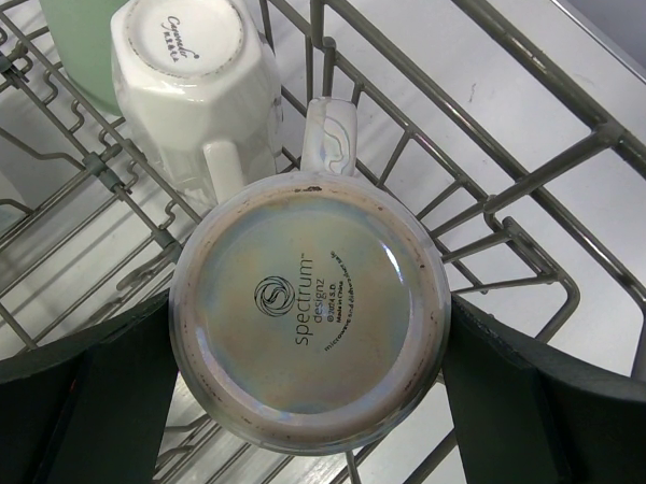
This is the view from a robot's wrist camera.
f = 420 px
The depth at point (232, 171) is 20.7cm.
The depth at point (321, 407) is 11.2cm.
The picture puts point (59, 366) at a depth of 7.8cm.
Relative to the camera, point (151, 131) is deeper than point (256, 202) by 7.9cm.
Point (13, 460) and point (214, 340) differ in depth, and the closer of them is point (13, 460).
